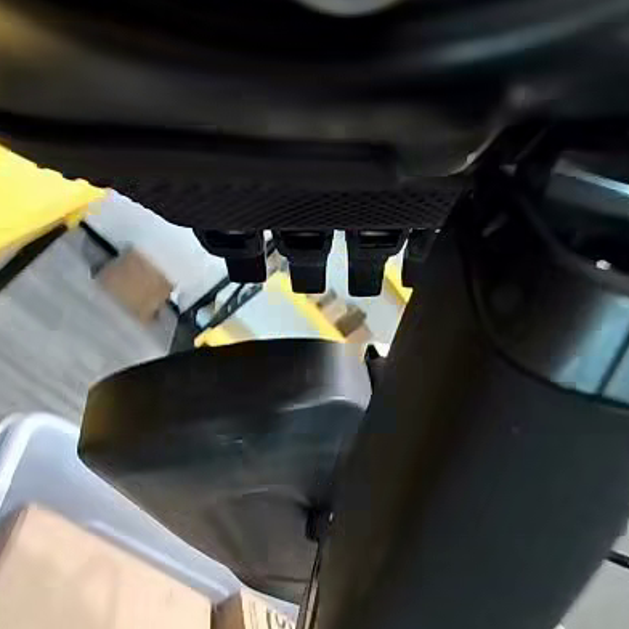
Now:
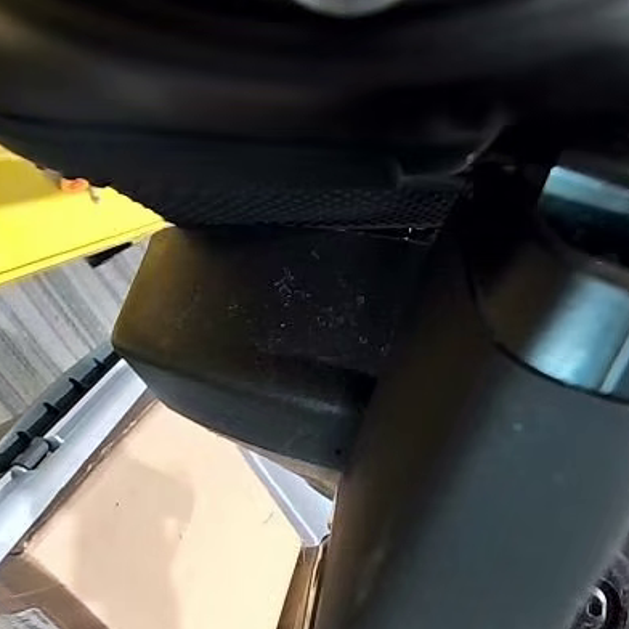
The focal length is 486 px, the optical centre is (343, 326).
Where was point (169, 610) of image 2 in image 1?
out of view
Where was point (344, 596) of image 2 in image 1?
on the gripper
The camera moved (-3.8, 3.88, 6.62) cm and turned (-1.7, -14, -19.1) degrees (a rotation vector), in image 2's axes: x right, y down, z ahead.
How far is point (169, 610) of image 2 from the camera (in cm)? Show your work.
Match in image 1: out of view, so can't triangulate
Depth by eye ≈ 44.2 cm
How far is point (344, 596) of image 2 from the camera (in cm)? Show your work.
Match in image 1: it moves with the camera, so can't triangulate
Depth by eye ≈ 7.6 cm
